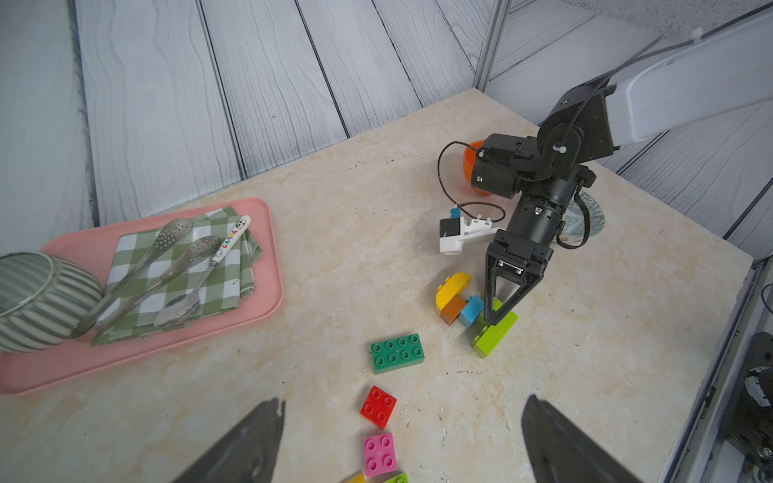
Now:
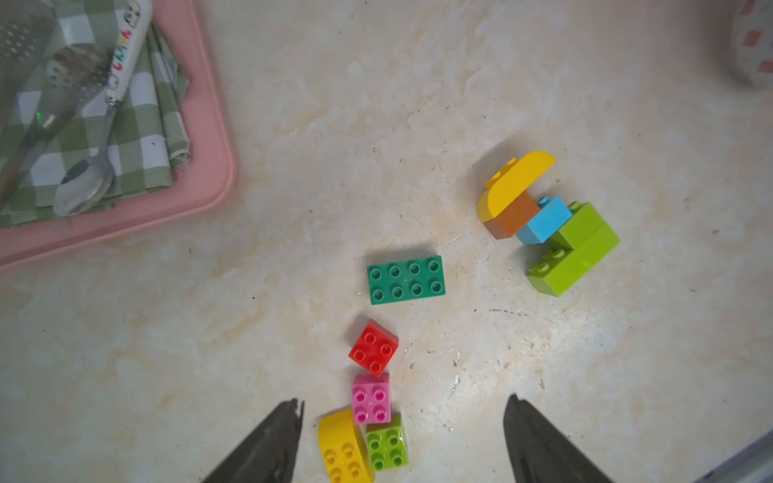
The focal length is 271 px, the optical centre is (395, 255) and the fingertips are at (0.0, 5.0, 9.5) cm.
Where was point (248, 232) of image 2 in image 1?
[285, 335]
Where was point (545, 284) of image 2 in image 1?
[478, 347]
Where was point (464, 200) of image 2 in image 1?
[427, 304]
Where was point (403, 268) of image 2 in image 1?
[395, 342]
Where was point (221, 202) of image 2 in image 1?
[271, 315]
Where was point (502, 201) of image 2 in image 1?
[444, 300]
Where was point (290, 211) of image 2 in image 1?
[316, 319]
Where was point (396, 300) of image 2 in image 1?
[392, 365]
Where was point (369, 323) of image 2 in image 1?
[374, 387]
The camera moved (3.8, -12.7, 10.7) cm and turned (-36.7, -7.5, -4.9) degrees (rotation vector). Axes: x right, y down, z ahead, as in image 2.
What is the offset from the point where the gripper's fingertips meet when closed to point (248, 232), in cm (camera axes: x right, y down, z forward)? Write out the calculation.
Match in image 1: (285, 335)
Lens distortion: small, but non-square pixels can throw off triangulation
Depth ≈ 23.9 cm
Right of the camera ≈ -13.1 cm
Down from the camera ≈ -1.9 cm
From the fingertips = (right, down, depth) − fingertips = (-13.1, -1.9, 23.9) − (0.0, 5.0, 9.5) = (-13.1, -6.9, 14.4) cm
Between the fingers? no
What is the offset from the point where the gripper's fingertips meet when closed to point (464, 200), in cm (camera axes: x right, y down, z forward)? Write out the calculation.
Match in image 1: (427, 304)
Lens distortion: small, but non-square pixels can throw off triangulation
Depth ≈ 23.7 cm
Right of the camera ≈ 6.0 cm
Down from the camera ≈ -4.5 cm
From the fingertips = (right, down, depth) − fingertips = (6.0, -4.5, 23.7) − (0.0, 5.0, 9.5) = (6.0, -9.5, 14.2) cm
Between the fingers? no
